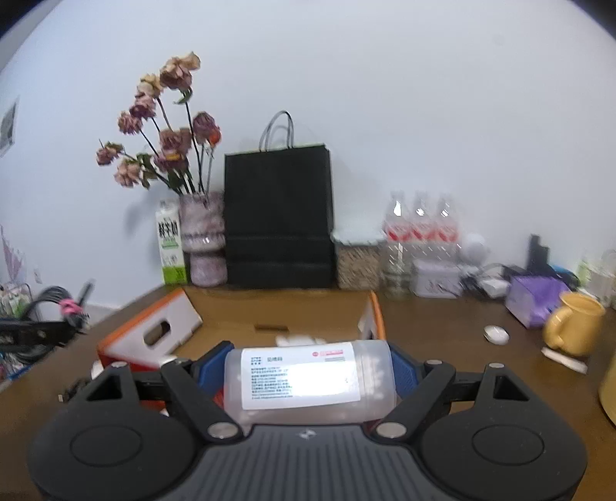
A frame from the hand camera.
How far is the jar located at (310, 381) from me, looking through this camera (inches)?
4.0
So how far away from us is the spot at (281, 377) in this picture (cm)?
10.3
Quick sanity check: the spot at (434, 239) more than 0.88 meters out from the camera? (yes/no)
no
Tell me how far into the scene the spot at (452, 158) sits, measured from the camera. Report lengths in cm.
61.7
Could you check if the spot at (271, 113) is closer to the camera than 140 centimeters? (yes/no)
yes
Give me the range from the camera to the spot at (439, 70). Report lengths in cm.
54.4
